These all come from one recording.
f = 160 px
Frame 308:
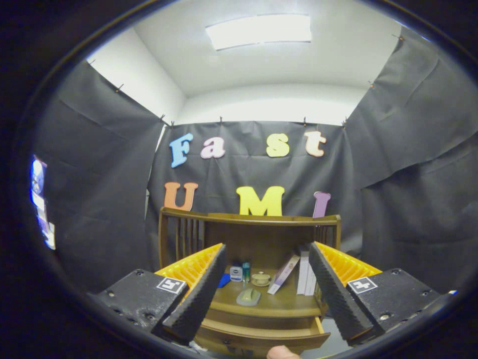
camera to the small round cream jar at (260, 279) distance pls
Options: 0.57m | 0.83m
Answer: 0.57m
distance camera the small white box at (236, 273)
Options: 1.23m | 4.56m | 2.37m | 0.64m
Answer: 0.64m
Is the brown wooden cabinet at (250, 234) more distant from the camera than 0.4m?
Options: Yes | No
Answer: Yes
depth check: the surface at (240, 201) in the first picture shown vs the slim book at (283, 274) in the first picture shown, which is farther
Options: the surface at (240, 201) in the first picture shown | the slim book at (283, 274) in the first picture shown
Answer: the surface at (240, 201) in the first picture shown
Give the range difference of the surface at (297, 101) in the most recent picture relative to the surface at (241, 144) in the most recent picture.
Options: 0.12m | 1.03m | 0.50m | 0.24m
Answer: 0.50m
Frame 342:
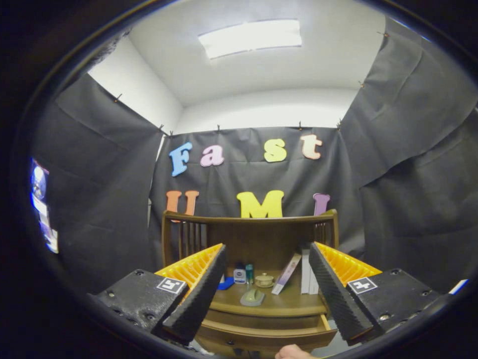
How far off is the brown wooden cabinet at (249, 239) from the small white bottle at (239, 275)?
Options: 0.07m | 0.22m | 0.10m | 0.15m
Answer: 0.22m
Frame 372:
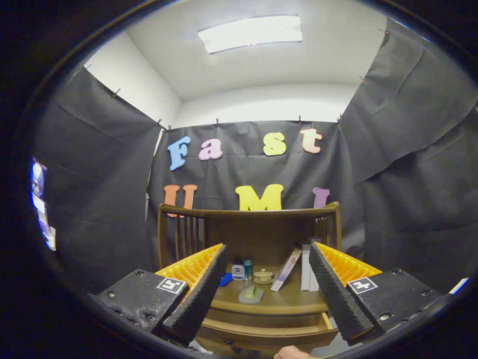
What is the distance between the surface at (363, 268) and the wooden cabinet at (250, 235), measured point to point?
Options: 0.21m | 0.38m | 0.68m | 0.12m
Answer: 0.68m
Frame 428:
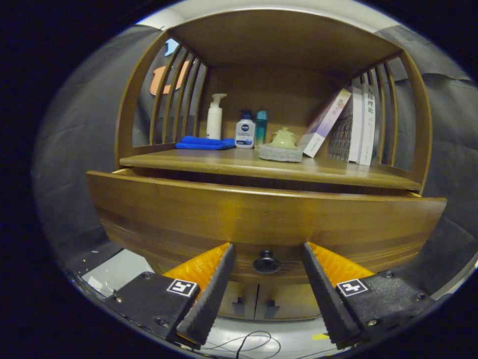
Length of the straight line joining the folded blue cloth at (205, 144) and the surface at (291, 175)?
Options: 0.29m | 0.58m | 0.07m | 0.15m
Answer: 0.29m
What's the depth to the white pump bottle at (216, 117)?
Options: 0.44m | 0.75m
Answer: 0.44m
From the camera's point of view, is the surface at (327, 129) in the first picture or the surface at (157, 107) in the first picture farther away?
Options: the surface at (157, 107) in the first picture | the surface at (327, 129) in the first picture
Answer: the surface at (157, 107) in the first picture
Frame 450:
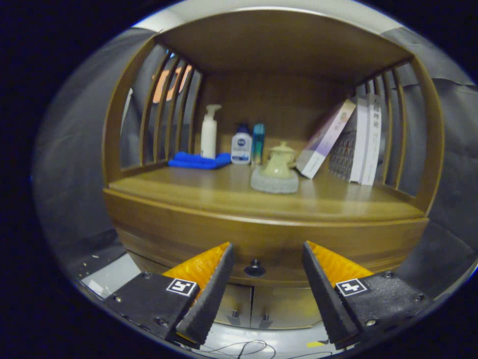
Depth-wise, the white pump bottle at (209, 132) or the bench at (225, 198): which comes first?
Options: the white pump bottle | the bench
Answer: the bench
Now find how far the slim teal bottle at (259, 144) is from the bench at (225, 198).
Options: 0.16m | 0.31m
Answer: 0.31m
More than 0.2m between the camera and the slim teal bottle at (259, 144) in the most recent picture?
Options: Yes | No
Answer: Yes
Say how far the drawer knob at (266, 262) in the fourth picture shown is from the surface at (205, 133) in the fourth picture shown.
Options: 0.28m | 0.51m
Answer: 0.51m
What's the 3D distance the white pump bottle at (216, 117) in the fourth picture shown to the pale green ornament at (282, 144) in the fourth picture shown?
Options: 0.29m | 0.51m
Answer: 0.29m
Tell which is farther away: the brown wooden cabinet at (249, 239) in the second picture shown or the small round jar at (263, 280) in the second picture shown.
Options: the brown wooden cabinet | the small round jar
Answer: the brown wooden cabinet
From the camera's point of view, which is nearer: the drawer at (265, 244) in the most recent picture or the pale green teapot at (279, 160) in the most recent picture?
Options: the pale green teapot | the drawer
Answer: the drawer
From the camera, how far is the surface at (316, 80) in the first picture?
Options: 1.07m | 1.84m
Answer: 1.84m
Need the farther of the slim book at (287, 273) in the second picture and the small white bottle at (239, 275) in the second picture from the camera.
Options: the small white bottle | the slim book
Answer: the small white bottle
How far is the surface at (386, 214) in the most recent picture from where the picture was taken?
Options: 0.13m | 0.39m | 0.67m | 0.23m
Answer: 0.13m
